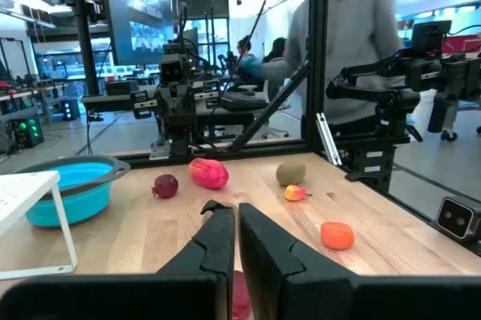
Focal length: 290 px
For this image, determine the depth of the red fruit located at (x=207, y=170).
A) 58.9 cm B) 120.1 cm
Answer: A
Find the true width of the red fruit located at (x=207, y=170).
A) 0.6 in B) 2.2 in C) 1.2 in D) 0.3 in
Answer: B
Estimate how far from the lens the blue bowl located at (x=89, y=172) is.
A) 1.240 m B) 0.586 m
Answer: B
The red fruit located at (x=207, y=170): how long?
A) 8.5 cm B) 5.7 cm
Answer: A
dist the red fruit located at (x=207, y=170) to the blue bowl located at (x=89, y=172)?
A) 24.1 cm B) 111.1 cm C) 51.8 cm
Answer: A
